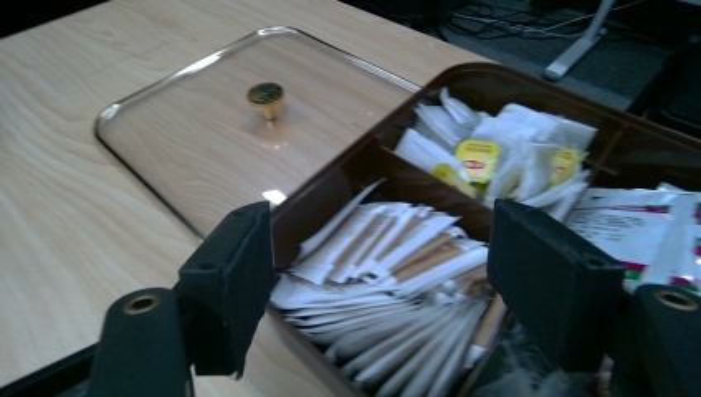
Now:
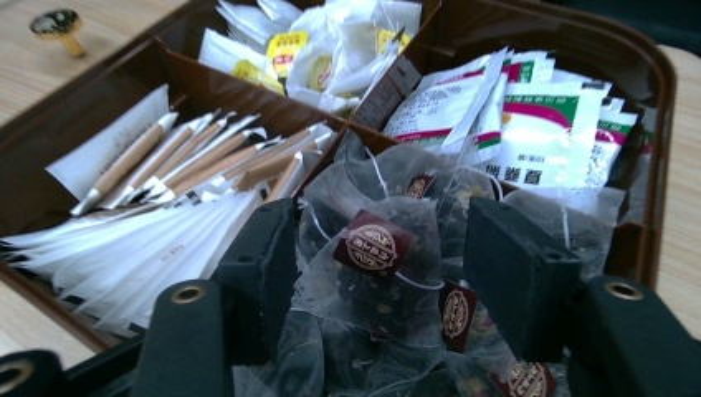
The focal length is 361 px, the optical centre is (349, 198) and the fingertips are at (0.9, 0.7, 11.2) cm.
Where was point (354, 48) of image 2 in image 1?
[541, 167]
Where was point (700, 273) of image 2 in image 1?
out of view
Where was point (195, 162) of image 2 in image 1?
[412, 255]
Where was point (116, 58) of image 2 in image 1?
[347, 153]
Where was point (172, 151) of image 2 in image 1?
[383, 236]
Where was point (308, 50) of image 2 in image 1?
[506, 167]
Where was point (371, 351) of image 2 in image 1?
out of view
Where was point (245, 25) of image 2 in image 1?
[440, 128]
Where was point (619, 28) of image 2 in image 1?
out of view
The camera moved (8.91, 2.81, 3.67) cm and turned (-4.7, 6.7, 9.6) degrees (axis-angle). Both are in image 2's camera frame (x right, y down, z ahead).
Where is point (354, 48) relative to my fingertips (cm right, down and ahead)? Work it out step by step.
Match in image 1: (541, 167)
Lens distortion: small
Without the rotation = (541, 167) rotated by (4.7, -6.7, -9.6) degrees = (482, 112)
Parallax in x = 482 - 354 = 128 px
Pixels from centre = 482 - 349 = 133 px
Depth = (focal length * move right - pixels from centre * move ahead) / parallax = (361 * 8.91 - 133 * 3.67) / 128 = (3216.51 - 488.11) / 128 = 2728.4 / 128 = 21.3 cm
Right of the camera = (x - centre x) * depth / focal length = (354 - 349) * 21.3 / 361 = 0.3 cm
Down from the camera = (y - centre y) * depth / focal length = (48 - 198) * 21.3 / 361 = -8.9 cm
From the fingertips = (right, down, depth) - fingertips = (0.3, -8.9, 21.3) - (0.9, 0.7, 11.2) = (-0.6, -9.6, 10.1) cm
Between the fingers? no
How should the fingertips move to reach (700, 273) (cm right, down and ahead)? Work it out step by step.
Match in image 1: out of view, so can't triangulate
Depth ~ 18.0 cm
Right of the camera = (x - centre x) * depth / focal length = (700 - 349) * 18.0 / 361 = 17.5 cm
Down from the camera = (y - centre y) * depth / focal length = (273 - 198) * 18.0 / 361 = 3.7 cm
From the fingertips = (right, down, depth) - fingertips = (17.5, 3.7, 18.0) - (0.9, 0.7, 11.2) = (16.6, 3.0, 6.8) cm
Between the fingers? no
